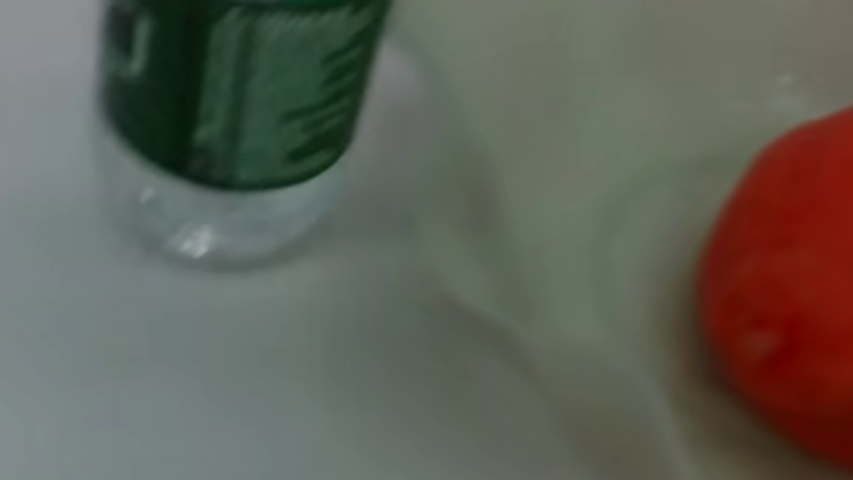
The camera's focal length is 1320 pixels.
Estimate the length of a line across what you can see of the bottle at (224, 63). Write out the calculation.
True size ≈ 5.4 cm
Edge pixels: (104, 59), (371, 68)
Size in pixels = √((371 − 104)² + (68 − 59)²) = 267 px
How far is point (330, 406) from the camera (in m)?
0.288
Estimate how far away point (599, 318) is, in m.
0.311
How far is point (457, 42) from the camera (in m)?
0.298
